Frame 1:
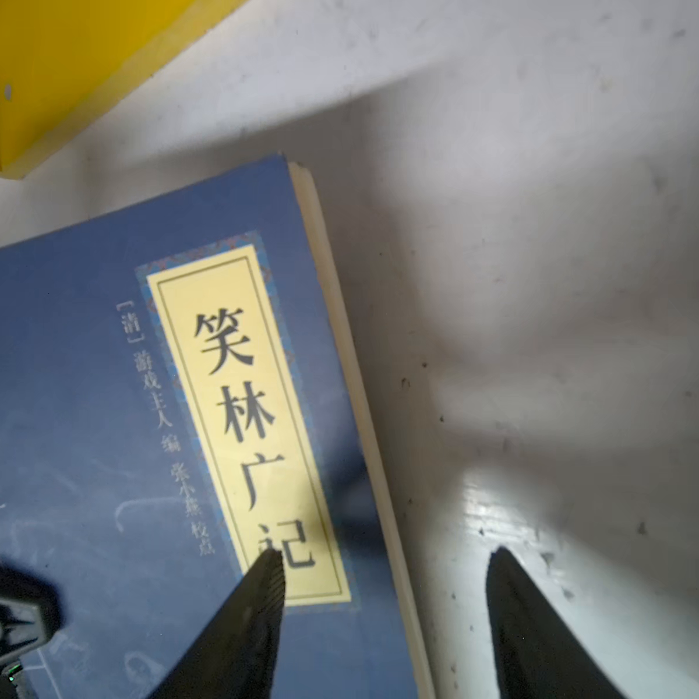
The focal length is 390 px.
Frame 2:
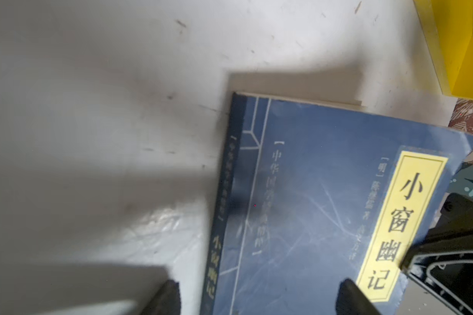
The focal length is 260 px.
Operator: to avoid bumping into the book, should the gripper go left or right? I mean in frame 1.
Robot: right
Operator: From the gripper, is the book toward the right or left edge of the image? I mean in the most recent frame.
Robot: right
